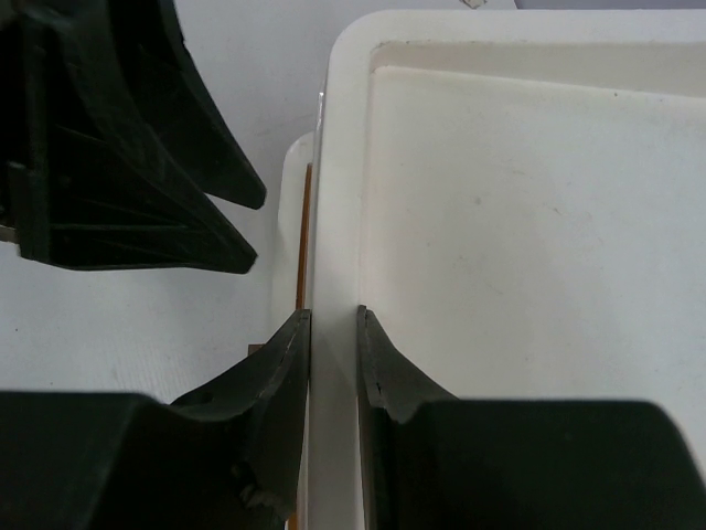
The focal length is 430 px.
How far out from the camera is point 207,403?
7.1cm

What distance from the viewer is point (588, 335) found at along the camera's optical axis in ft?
0.525

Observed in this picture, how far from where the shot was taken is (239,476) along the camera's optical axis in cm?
6.0

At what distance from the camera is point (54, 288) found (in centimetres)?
36.1

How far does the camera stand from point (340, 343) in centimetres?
13.8

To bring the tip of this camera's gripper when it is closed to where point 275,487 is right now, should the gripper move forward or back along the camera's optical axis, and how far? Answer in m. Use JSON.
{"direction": "back", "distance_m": 0.065}

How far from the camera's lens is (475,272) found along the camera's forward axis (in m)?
0.159

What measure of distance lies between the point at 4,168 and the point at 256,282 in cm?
25.9

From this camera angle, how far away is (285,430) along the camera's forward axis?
0.312 feet

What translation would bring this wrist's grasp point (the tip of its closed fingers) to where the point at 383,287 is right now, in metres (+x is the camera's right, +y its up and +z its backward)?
(0.017, 0.011, -0.005)

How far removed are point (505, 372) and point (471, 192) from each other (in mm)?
68

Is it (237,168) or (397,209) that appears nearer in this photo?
(397,209)

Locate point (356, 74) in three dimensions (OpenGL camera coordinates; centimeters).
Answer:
(0.1, 7.2, -15.8)

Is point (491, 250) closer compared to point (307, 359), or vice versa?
point (307, 359)

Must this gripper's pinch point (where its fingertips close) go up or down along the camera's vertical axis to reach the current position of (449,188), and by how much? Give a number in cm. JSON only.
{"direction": "up", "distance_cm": 4.8}

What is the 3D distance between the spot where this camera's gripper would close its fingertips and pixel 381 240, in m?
0.033

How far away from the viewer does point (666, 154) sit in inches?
6.94

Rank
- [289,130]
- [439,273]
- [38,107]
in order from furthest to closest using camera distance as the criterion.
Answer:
[289,130]
[439,273]
[38,107]

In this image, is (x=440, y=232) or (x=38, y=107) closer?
(x=38, y=107)

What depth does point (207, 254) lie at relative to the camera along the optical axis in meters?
0.187

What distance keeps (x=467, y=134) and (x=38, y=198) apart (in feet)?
0.500

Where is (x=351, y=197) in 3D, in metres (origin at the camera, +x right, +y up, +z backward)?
(-0.001, 0.026, -0.149)

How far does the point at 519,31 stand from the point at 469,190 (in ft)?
0.204

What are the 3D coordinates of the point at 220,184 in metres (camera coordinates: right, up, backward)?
(-0.068, 0.044, -0.220)

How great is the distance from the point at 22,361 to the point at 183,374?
12.8cm

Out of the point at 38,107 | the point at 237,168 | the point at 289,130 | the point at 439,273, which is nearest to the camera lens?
the point at 38,107

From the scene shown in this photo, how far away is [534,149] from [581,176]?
22mm
